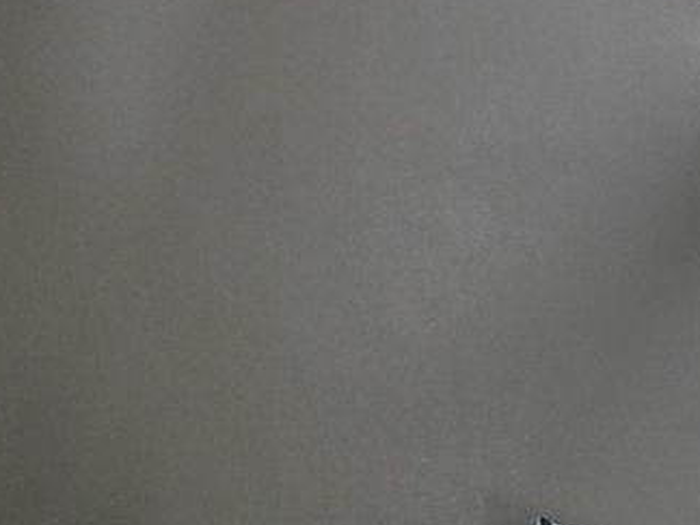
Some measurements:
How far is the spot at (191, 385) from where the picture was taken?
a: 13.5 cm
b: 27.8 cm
b
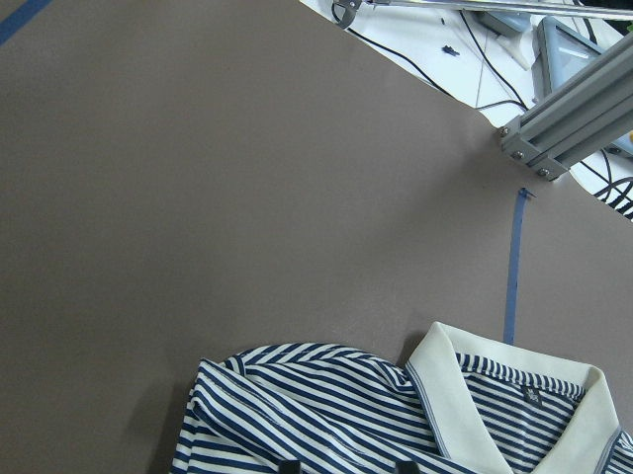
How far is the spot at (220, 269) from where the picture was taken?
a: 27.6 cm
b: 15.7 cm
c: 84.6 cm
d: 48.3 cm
a
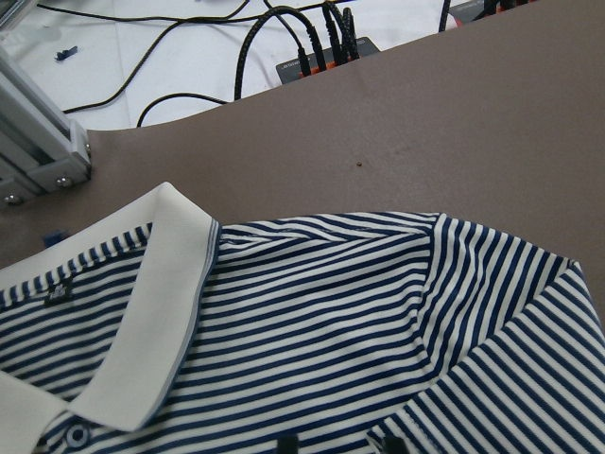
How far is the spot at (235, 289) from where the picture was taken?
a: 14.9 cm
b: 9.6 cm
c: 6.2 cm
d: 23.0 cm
d
